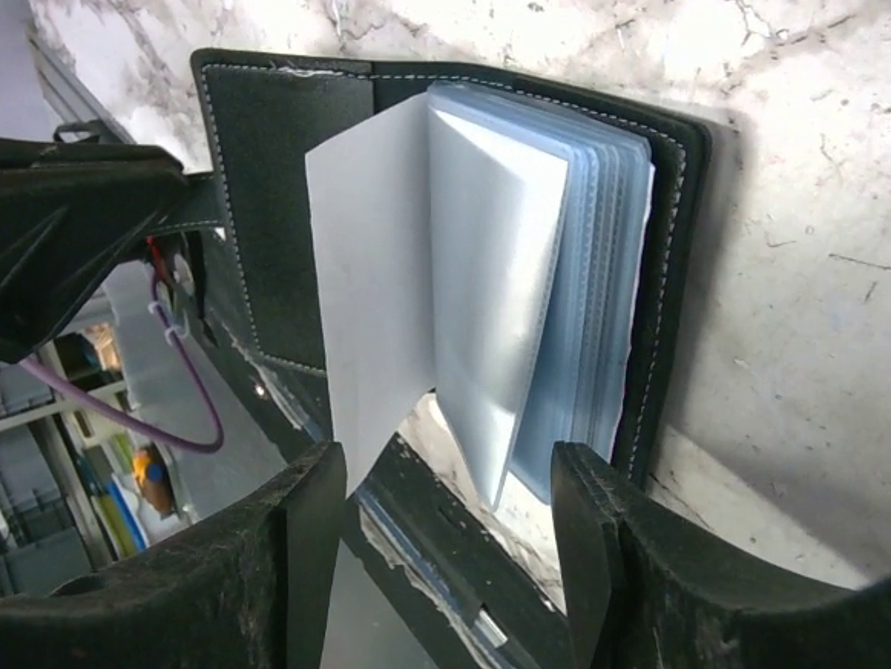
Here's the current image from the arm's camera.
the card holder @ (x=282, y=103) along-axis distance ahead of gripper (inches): 4
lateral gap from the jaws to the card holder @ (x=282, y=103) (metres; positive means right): -0.05
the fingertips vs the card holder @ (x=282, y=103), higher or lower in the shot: lower
